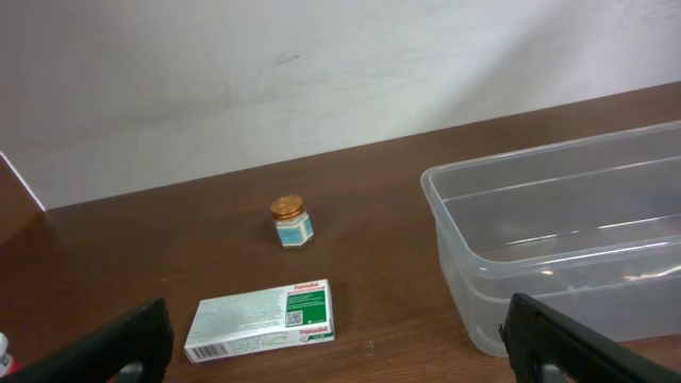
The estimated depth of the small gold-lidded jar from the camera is 38.7 centimeters.
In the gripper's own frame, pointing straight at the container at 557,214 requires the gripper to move down.
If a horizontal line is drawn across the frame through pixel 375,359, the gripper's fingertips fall above it.
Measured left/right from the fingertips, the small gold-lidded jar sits 5.8 centimeters to the left.
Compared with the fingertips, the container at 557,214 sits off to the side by 20.4 centimeters to the right.
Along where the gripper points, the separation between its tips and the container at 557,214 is 21.2 centimeters.
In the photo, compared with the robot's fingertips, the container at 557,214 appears higher.
